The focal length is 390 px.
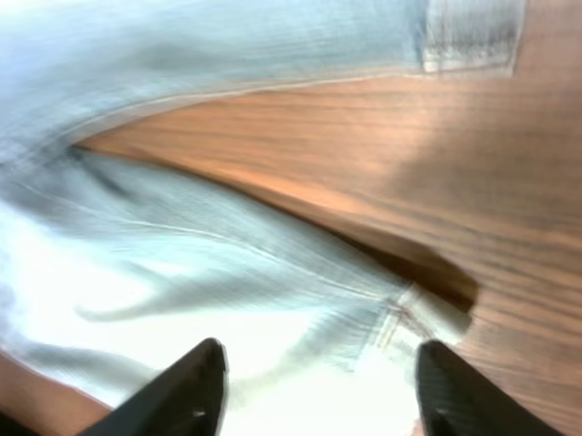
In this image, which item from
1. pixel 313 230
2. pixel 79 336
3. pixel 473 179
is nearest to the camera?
pixel 473 179

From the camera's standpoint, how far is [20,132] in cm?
31.6

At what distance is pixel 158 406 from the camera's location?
6.3 centimetres

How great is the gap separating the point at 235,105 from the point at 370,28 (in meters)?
0.09

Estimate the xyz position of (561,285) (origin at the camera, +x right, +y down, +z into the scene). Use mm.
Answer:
(128, 32, 175)

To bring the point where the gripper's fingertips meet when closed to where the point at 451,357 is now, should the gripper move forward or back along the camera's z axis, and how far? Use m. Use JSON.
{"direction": "back", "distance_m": 0.017}

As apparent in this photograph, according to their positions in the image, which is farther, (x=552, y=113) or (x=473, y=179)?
(x=473, y=179)

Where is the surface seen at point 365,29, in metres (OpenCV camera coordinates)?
(0.035, -0.087, 0.179)

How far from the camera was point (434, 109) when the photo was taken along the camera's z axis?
0.18 m

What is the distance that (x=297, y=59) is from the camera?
0.20 meters

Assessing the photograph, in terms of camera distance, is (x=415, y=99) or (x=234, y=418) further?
(x=234, y=418)

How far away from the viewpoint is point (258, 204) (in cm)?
23.8

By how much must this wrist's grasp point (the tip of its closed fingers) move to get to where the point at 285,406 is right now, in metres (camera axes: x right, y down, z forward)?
(-0.010, 0.102, 0.191)

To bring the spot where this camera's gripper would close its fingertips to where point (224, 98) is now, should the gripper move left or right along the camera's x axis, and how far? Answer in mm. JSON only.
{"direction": "left", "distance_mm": 44}

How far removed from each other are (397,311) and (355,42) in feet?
0.47

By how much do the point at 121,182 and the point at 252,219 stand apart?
0.11 metres

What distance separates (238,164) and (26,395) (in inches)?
16.62

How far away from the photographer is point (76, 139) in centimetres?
29.1

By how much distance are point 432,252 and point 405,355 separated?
0.07 meters

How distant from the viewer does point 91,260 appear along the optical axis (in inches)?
12.94

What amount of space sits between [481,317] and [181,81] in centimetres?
21.3

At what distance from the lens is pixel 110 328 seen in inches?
13.72

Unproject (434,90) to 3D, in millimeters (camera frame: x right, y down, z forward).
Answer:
(65, -58, 174)

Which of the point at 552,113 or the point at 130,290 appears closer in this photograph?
the point at 552,113

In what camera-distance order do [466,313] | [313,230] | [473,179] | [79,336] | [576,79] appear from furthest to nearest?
[79,336] > [313,230] > [466,313] > [473,179] > [576,79]

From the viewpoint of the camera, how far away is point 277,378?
280 millimetres

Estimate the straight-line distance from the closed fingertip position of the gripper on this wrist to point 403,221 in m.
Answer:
0.12
